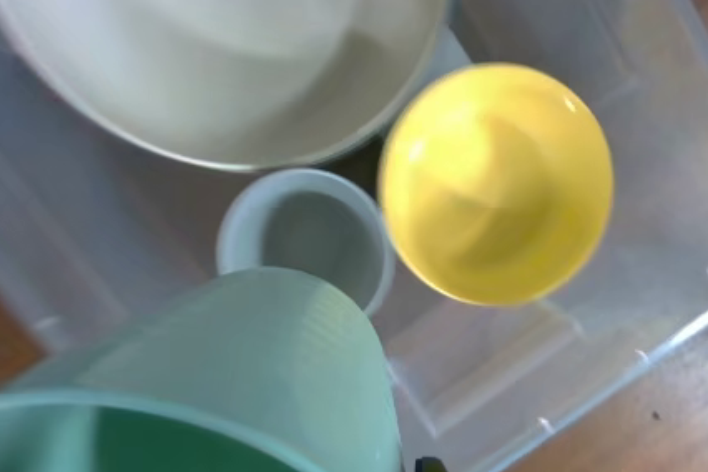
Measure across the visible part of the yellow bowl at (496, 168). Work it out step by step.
Physical size ≈ 12.0 cm
Edge pixels: (414, 102), (579, 268)
Size in pixels = √((579 - 414)² + (268 - 102)²) = 234 px
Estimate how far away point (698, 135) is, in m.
0.357
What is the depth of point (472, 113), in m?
0.302
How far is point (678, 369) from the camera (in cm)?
38.2
